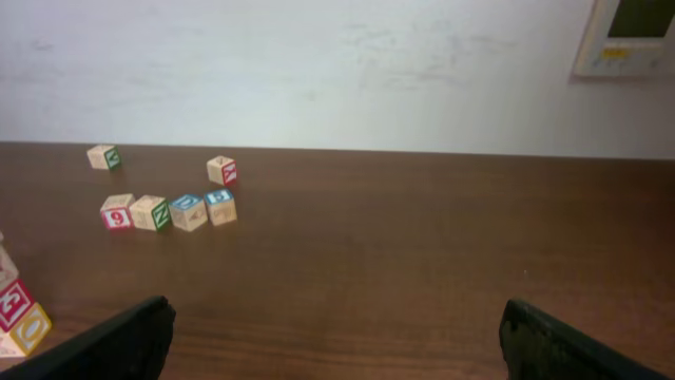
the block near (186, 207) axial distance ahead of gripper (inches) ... 11
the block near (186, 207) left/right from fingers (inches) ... left 7
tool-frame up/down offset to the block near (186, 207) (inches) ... down 5
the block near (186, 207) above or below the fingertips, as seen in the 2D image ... above
